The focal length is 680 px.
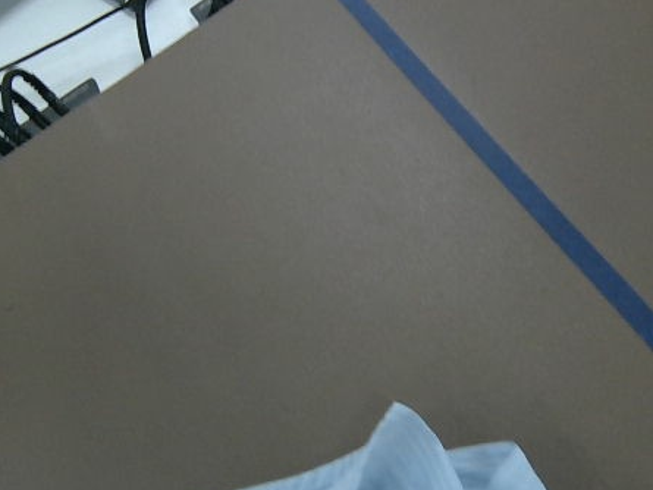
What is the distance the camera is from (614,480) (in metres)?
0.226

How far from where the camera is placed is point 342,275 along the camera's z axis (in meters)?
0.280

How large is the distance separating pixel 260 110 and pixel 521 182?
0.417ft

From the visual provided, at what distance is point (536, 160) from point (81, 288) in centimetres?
20.7

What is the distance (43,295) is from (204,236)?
8.0 cm

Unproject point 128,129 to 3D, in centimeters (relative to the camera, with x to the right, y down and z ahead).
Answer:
(-9.8, -5.7, 33.9)

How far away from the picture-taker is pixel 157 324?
0.965ft

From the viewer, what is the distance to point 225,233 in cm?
30.3

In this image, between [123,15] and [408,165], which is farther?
[123,15]

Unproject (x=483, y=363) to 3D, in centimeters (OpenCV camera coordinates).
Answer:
(5.9, 4.4, 25.2)

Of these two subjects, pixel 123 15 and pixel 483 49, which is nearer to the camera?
pixel 483 49

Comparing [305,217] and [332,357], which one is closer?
[332,357]

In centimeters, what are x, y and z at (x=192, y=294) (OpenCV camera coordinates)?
(-5.8, 2.1, 29.5)

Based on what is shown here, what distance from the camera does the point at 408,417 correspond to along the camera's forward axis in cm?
23.9

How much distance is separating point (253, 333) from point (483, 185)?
0.113 meters

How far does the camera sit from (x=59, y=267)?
319 millimetres

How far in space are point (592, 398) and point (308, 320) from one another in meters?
0.111

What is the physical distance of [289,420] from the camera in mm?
263

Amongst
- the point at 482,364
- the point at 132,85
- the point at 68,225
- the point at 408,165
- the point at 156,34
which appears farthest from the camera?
the point at 156,34

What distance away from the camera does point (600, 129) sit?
0.275 m

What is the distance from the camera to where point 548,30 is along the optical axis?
300 millimetres

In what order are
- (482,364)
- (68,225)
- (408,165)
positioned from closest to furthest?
(482,364) → (408,165) → (68,225)

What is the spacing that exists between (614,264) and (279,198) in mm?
142
